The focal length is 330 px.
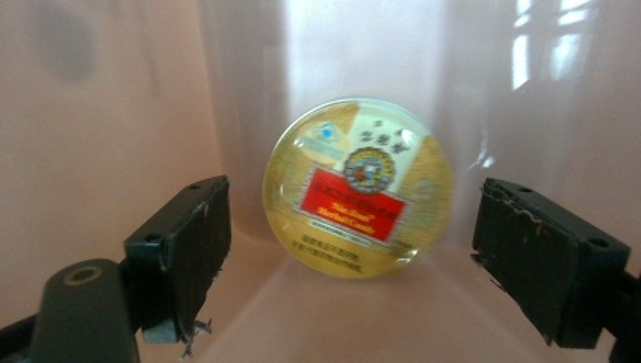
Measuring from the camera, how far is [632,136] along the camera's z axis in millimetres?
125

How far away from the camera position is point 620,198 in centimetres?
13.4

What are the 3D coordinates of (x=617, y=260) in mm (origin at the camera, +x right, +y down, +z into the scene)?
(57, 15, 62)

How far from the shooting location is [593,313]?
0.215ft

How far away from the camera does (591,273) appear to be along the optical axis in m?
0.063

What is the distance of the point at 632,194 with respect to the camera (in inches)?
5.22

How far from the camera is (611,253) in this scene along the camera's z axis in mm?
62

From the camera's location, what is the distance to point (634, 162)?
0.128m

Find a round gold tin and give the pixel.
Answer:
(359, 188)

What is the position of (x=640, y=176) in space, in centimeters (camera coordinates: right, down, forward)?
(12.7, -0.2, 13.0)

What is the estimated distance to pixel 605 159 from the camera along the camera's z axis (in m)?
0.129
